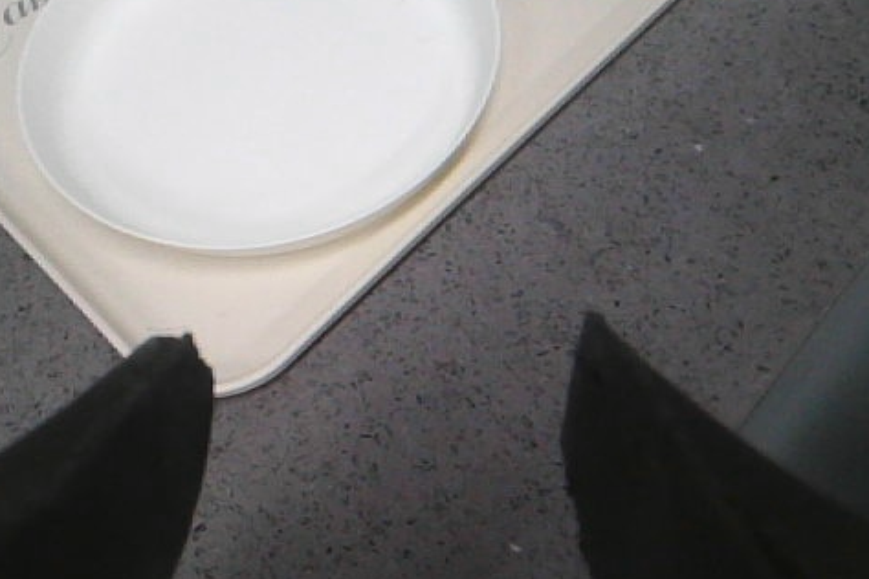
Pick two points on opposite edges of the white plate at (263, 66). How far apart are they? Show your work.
True size ≈ 18.3 cm
Edges: (23, 119), (498, 17)
Size in the image = sqrt((498 - 23)^2 + (119 - 17)^2) = 486 px
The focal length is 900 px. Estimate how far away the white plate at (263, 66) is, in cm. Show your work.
Distance from the camera = focal length * true size / size in the image = 900 * 18.3 / 486 = 33.9 cm
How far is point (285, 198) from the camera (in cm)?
32.5
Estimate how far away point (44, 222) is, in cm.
33.0
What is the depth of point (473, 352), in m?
0.291
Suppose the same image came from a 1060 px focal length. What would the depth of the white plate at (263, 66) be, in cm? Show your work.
Distance from the camera = focal length * true size / size in the image = 1060 * 18.3 / 486 = 39.9 cm
